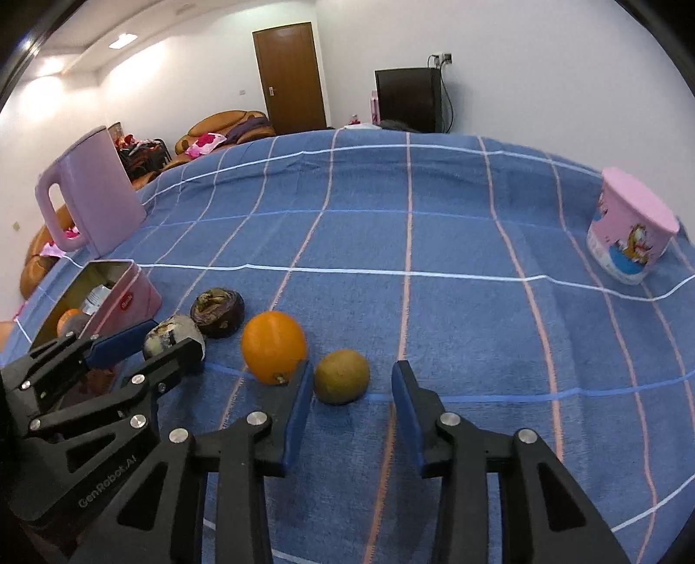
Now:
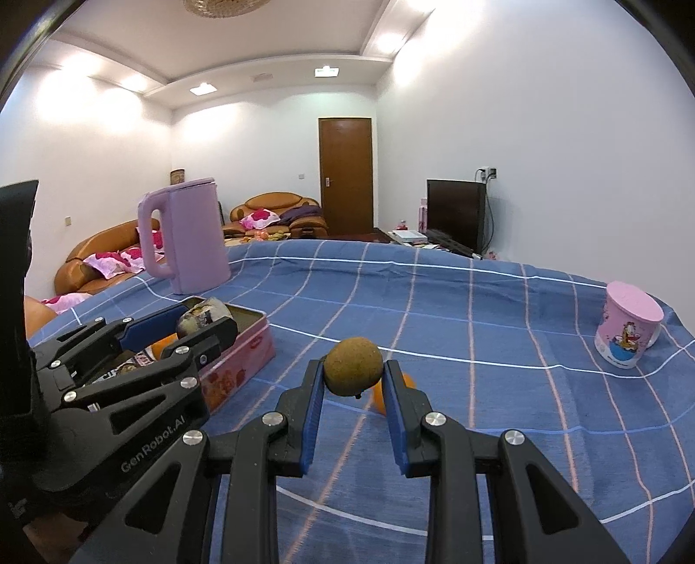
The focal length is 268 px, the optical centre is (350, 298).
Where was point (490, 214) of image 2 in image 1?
[447, 100]
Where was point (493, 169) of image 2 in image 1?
[448, 55]
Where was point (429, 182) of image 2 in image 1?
[377, 73]
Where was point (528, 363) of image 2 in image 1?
[497, 272]
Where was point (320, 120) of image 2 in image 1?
[255, 34]
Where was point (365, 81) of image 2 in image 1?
out of view
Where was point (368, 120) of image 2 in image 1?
[308, 24]
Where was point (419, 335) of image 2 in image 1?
[336, 241]
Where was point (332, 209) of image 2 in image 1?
[279, 117]
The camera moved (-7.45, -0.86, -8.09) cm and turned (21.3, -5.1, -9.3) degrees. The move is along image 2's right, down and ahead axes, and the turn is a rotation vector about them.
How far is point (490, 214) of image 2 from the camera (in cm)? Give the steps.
In image 1: (447, 100)
Lens distortion: too large to triangulate
Depth by eye ~ 145.2 cm
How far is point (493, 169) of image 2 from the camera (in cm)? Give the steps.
In image 1: (448, 55)
Lens distortion: too large to triangulate
Depth by eye ~ 134.3 cm
